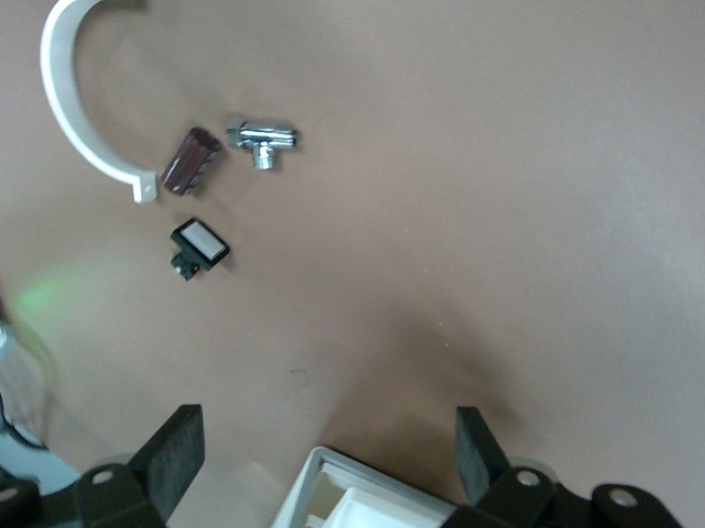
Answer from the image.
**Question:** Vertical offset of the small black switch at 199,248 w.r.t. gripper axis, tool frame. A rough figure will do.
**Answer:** About 6 centimeters up.

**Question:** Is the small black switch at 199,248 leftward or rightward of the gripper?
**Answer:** It's left for the small black switch at 199,248.

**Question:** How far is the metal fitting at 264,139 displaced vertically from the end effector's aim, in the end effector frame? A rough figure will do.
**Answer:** Estimate: 15 centimeters up.

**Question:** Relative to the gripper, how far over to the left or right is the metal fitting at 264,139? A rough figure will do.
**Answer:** Close to 7 centimeters to the left.

